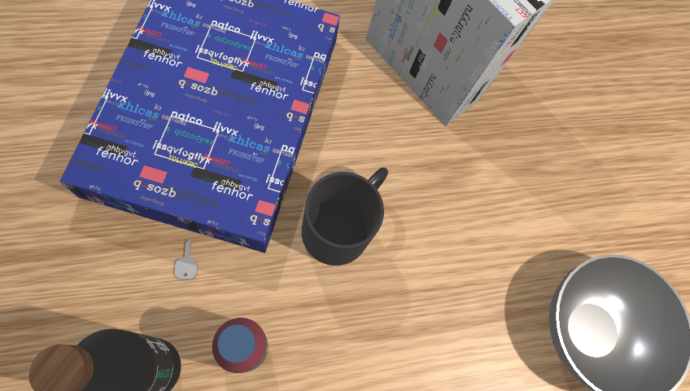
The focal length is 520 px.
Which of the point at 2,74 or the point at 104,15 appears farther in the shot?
the point at 104,15

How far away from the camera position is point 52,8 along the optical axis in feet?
2.07

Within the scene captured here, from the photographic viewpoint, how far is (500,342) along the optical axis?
22.40 inches

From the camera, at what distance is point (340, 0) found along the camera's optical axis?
26.99 inches

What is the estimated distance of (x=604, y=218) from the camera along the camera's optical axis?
632 mm

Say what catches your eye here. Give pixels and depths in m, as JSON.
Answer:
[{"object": "bottle", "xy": [240, 345], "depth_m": 0.426}, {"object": "mug", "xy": [342, 216], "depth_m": 0.588}, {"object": "bowl", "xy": [621, 327], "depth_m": 0.586}]

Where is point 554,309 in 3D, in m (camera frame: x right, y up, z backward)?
(0.215, -0.116, -0.529)

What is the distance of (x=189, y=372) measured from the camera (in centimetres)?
52.2

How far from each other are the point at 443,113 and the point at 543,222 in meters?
0.18

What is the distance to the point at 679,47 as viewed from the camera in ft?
2.39

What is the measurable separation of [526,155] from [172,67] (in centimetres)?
43.4

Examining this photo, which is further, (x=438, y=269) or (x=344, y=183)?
(x=438, y=269)

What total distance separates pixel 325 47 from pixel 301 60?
34 millimetres

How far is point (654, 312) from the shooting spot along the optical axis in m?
0.57

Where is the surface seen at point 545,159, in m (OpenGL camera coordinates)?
(0.252, 0.045, -0.648)

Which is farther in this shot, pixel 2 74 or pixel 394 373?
pixel 2 74

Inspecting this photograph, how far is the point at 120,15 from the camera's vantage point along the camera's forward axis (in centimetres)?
63.9

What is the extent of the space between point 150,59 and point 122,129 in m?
0.09
